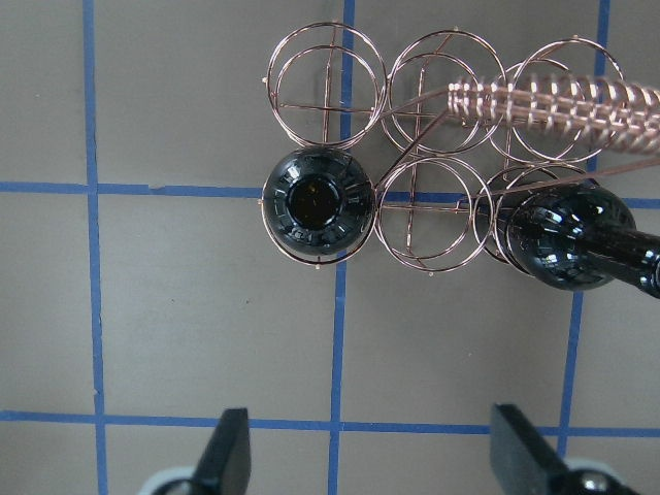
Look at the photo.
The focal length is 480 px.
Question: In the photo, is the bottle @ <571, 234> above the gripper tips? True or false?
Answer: True

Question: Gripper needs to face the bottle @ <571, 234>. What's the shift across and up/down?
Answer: 133 mm right / 54 mm up

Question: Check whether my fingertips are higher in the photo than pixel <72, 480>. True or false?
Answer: True

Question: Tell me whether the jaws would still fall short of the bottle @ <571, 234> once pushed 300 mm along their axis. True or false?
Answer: False

